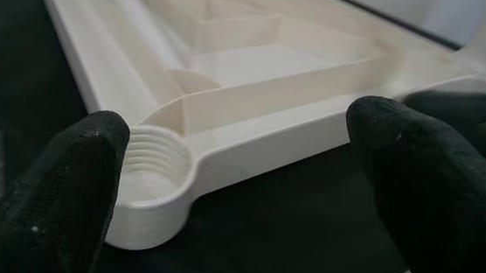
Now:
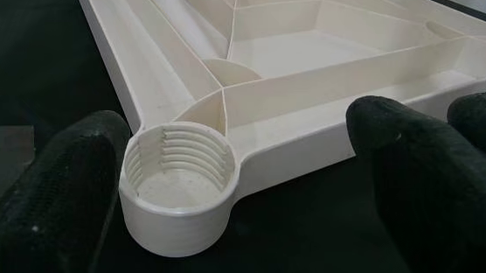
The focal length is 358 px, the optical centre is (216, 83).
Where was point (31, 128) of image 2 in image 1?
out of view
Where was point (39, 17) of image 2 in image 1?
[9, 26]
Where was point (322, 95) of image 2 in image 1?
[277, 103]
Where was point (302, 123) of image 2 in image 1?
[257, 128]
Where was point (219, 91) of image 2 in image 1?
[181, 98]
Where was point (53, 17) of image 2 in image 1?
[23, 26]
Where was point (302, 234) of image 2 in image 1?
[254, 227]
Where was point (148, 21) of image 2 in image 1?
[117, 32]
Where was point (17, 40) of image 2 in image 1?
out of view
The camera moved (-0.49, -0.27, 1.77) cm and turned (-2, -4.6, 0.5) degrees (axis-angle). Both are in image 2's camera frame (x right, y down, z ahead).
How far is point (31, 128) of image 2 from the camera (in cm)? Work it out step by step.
Same point in image 1: out of view, so can't triangulate
Estimated depth ≈ 20.1 cm
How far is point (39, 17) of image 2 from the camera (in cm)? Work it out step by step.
Same point in image 1: (9, 26)
Lens distortion: small
With the camera's turn undone = (9, 26) rotated by (2, 4.6, -0.5) degrees = (44, 17)
Parallax in x = 44 − 39 = 5 px, too small to triangulate
Estimated depth ≈ 32.4 cm
